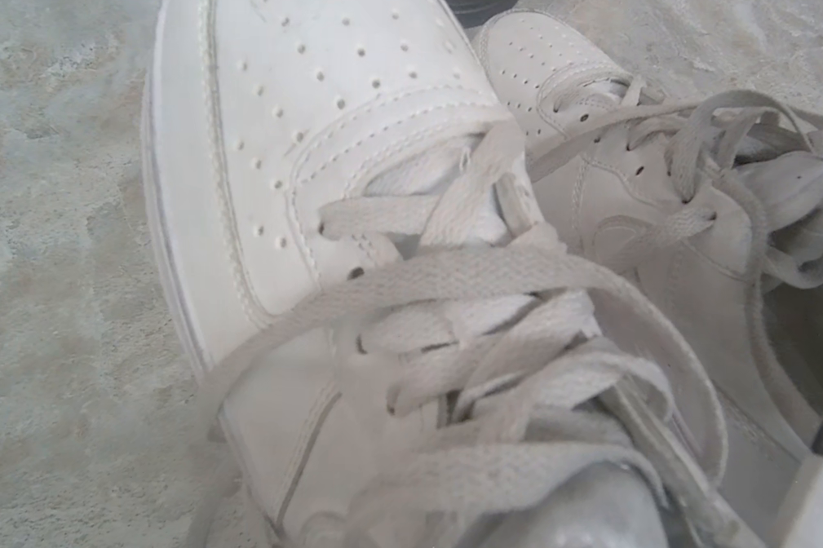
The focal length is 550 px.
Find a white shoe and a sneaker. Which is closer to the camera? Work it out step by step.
White shoe: pixel (696, 196), depth ≈ 17.0 cm
Sneaker: pixel (418, 389), depth ≈ 9.9 cm
Depths: 9.9 < 17.0
Answer: sneaker
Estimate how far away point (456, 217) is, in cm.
11.4
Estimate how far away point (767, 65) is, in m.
0.35
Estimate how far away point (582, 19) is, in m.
0.35
